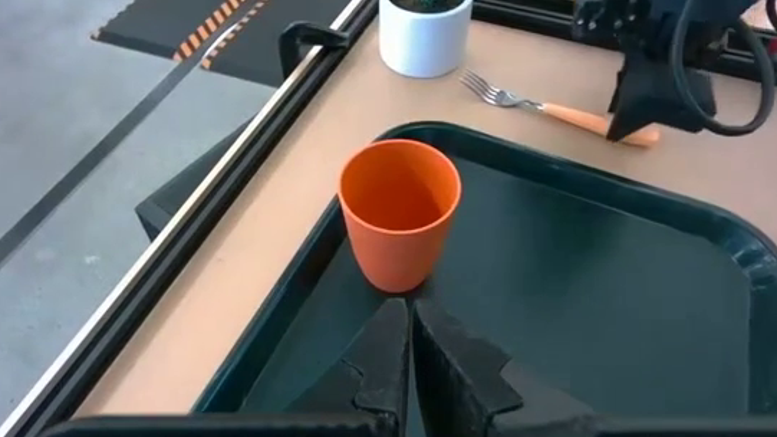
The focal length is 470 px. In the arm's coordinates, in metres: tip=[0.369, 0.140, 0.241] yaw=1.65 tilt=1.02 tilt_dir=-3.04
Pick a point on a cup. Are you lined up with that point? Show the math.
Cup: at (399, 212)
Going straight down, the gripper lands: below the picture
Offset right in the picture ≈ 0.008 m
Offset up in the picture ≈ 0.185 m
Picture right, in the arm's axes = (cos(yaw), sin(yaw)) = (cos(1.65), sin(1.65)) = (-0.079, 0.997)
Picture up, in the arm's axes = (-sin(yaw), cos(yaw)) = (-0.997, -0.079)
Move = offset right × picture right + offset up × picture up = 0.008 × (-0.079, 0.997) + 0.185 × (-0.997, -0.079) = (-0.185, -0.007) m
New position = tip + move = (0.369, 0.140) + (-0.185, -0.007) = (0.184, 0.133) m
Length of the move = √((-0.185)² + (-0.007)²) = 0.185 m
Lined up (within 0.02 m)? 0.185 ≥ 0.02, so no
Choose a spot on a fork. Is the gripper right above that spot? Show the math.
Fork: at (550, 108)
Going straight down, the gripper lands: below the picture
Offset right in the picture ≈ 0.172 m
Offset up in the picture ≈ 0.352 m
Picture right, in the arm's axes = (cos(yaw), sin(yaw)) = (cos(1.65), sin(1.65)) = (-0.079, 0.997)
Picture up, in the arm's axes = (-sin(yaw), cos(yaw)) = (-0.997, -0.079)
Move = offset right × picture right + offset up × picture up = 0.172 × (-0.079, 0.997) + 0.352 × (-0.997, -0.079) = (-0.365, 0.144) m
New position = tip + move = (0.369, 0.140) + (-0.365, 0.144) = (0.004, 0.284) m
Length of the move = √((-0.365)² + 0.144²) = 0.392 m
Lined up (within 0.02 m)? 0.392 ≥ 0.02, so no
